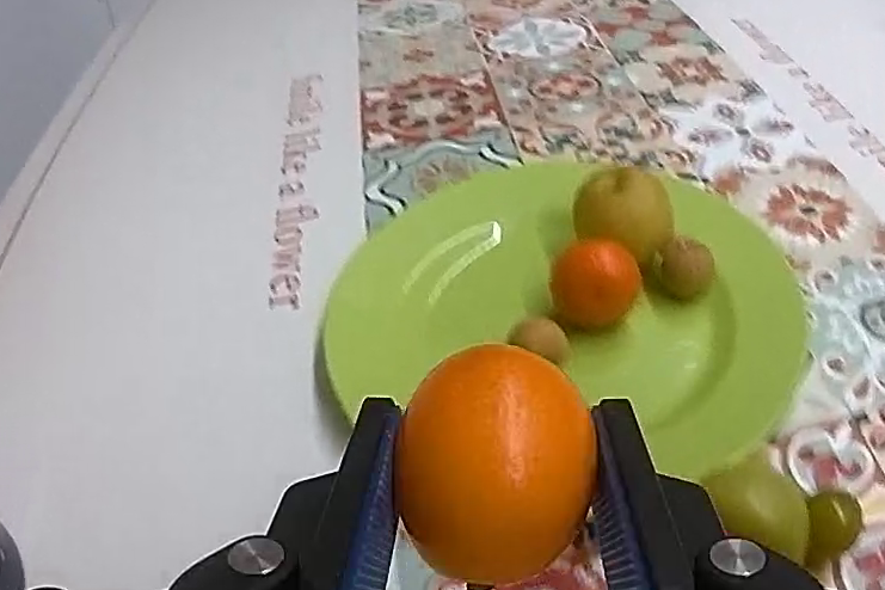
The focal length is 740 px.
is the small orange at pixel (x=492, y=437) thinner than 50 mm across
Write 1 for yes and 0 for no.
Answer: 1
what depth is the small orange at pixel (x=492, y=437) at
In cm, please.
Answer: The depth is 9.9 cm.
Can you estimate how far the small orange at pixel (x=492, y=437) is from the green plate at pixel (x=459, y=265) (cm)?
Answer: 27.5 cm or so.
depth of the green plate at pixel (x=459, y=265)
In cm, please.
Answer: Roughly 37.2 cm from the viewpoint.
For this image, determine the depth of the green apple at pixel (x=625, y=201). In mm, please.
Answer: Maybe 336 mm.
